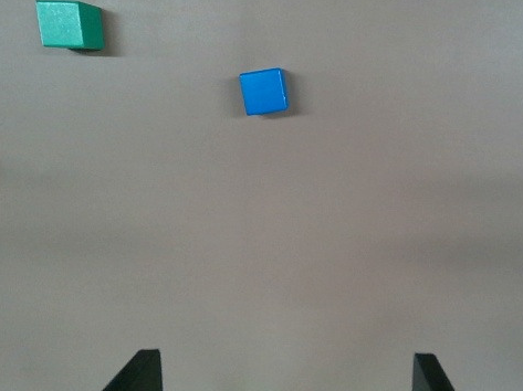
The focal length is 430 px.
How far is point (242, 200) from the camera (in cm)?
59.8
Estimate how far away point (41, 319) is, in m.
0.650
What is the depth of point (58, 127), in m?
0.565
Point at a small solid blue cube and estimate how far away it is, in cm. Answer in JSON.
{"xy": [264, 92], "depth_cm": 51.0}
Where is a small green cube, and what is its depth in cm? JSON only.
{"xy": [70, 25], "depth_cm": 48.2}
